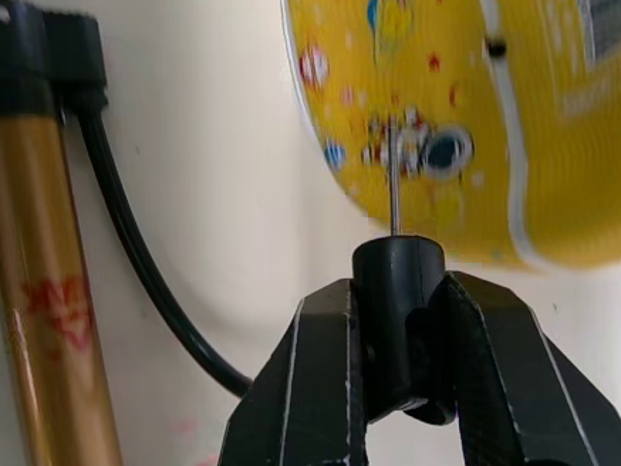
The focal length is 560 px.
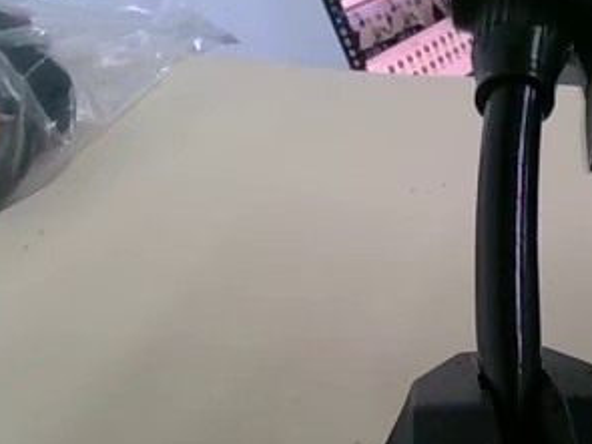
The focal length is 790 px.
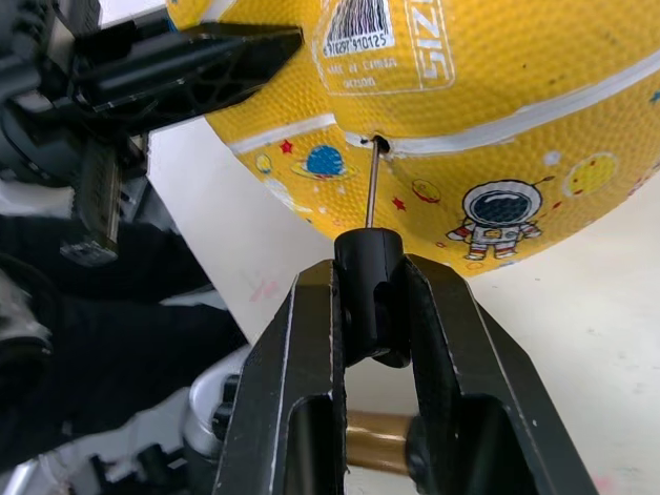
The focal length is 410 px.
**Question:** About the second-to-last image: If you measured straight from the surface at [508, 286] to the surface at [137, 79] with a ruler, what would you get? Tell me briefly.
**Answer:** I get 0.520 m.

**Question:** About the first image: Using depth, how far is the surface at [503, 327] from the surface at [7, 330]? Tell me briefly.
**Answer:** That's roughly 0.146 m.

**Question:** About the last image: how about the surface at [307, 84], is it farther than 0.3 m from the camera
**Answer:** no

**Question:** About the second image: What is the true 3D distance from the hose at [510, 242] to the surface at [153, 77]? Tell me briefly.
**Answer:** 0.528 m or so.

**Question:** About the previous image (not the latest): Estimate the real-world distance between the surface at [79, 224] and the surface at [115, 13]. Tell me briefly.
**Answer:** It's about 0.237 m.

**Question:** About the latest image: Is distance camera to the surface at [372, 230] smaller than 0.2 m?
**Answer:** yes

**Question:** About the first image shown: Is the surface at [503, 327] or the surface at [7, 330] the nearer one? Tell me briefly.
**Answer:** The surface at [503, 327] is nearer.

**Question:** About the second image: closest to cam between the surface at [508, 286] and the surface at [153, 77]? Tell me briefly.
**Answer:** The surface at [508, 286] is closer.

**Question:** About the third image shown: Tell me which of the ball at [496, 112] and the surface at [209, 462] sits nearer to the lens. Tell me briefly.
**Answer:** The ball at [496, 112] is in front.

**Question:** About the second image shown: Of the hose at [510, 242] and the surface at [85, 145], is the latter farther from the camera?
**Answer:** yes

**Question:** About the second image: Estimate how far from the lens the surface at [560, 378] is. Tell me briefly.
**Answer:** Estimated at 0.076 m.

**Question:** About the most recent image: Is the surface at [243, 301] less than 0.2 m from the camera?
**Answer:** no

